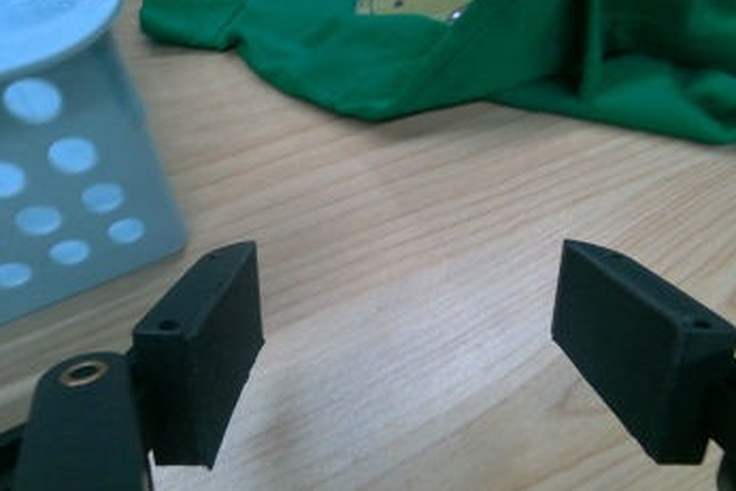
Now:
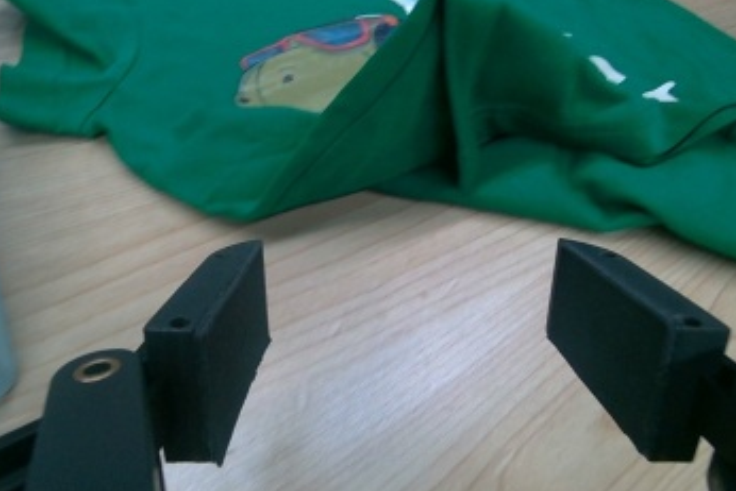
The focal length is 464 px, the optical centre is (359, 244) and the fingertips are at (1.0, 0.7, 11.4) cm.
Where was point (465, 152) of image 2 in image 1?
[590, 58]
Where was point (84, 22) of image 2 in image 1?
out of view
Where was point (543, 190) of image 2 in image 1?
[661, 101]
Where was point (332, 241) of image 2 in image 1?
[456, 142]
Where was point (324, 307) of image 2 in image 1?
[452, 196]
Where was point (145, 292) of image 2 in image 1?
[289, 177]
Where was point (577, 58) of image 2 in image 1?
out of view
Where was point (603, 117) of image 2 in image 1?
[728, 28]
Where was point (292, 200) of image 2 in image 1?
[422, 100]
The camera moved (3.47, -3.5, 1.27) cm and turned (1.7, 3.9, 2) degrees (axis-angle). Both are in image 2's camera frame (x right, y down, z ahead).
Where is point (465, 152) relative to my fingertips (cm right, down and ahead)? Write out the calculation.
Match in image 1: (590, 58)
Lens distortion: small
Corrected for the turn = (590, 58) rotated by (-1.7, -3.9, -2) degrees = (543, 72)
Shift in y = 72 - 152 = -80 px
Pixels from centre = 72 - 244 = -172 px
Depth = (focal length * move down - pixels from centre * move ahead) / shift = (464 * (-3.5) - (-172) * 1.27) / (-80) = (-1624 - (-218.44)) / (-80) = -1405.56 / (-80) = 17.6 cm
Right of the camera = (x - centre x) * depth / focal length = (465 - 359) * 17.6 / 464 = 4.0 cm
Down from the camera = (y - centre y) * depth / focal length = (152 - 244) * 17.6 / 464 = -3.5 cm
From the fingertips = (right, down, depth) - fingertips = (4.0, -3.5, 17.6) - (1.0, 0.7, 11.4) = (3.0, -4.2, 6.2) cm
Between the fingers? no
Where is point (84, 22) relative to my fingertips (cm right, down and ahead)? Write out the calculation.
Match in image 1: out of view, so can't triangulate
Depth: about 22.7 cm
Right of the camera: about -13.7 cm
Down from the camera: about -11.1 cm
From the fingertips = (right, down, depth) - fingertips = (-13.7, -11.1, 22.7) - (1.0, 0.7, 11.4) = (-14.7, -11.8, 11.3) cm
Between the fingers? no
